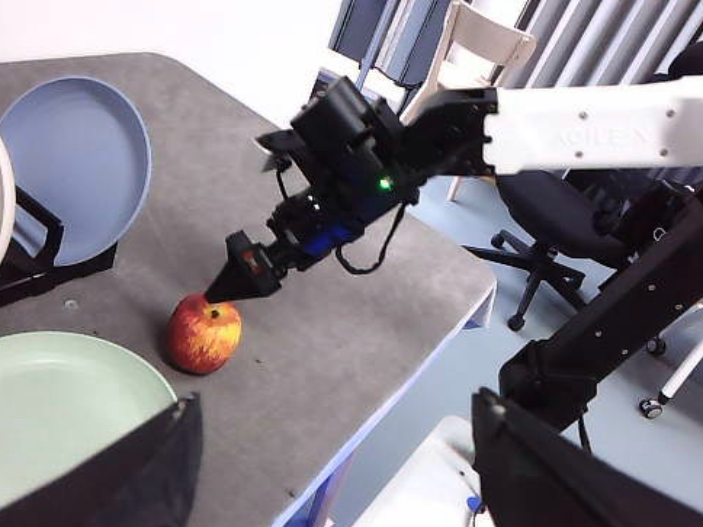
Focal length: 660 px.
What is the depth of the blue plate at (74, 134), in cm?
69.9
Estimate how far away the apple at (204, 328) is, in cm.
66.9
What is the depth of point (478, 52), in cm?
285.2
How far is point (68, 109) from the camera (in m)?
0.695
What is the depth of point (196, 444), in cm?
12.7
